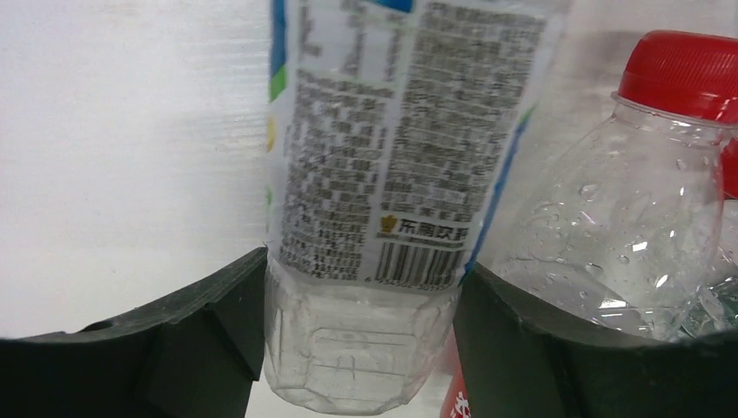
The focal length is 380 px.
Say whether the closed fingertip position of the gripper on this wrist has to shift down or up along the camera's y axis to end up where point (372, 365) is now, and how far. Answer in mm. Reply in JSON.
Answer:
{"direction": "down", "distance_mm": 29}

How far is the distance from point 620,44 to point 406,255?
0.361 ft

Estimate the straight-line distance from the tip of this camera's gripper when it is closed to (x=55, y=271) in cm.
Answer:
14.9

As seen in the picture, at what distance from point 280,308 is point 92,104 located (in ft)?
0.349

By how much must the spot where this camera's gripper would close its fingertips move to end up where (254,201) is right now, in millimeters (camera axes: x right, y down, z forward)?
(-46, -21, 10)

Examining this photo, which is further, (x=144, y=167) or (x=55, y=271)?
(x=55, y=271)

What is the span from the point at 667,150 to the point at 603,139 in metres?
0.017

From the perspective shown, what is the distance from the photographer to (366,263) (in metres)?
0.094

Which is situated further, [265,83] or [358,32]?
[265,83]

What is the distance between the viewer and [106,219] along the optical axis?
0.533 feet

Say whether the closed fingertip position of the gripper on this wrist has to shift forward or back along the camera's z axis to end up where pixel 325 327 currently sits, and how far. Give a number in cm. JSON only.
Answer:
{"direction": "back", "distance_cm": 4.4}

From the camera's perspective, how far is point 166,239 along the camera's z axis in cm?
16.8

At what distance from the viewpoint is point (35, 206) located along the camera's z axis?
0.159m

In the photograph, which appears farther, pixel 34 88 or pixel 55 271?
pixel 55 271

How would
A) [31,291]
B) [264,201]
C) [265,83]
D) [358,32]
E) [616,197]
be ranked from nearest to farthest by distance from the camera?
1. [358,32]
2. [616,197]
3. [265,83]
4. [264,201]
5. [31,291]

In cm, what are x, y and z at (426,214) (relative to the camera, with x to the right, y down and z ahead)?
(1.2, 0.0, 8.7)

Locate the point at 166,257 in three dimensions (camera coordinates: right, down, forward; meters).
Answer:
(-0.096, 0.020, 0.173)

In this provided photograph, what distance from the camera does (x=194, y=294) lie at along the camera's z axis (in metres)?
0.094

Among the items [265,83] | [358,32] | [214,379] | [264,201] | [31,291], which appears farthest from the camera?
[31,291]

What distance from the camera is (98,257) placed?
17.3cm

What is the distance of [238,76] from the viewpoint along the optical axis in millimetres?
133

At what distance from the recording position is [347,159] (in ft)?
0.263

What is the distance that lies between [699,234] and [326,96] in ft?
0.401

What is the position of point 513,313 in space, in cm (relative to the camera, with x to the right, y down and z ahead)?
(3.0, 2.2, 8.2)

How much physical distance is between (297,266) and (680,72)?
0.365 ft

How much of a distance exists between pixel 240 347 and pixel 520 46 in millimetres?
102

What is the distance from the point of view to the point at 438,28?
0.068 m
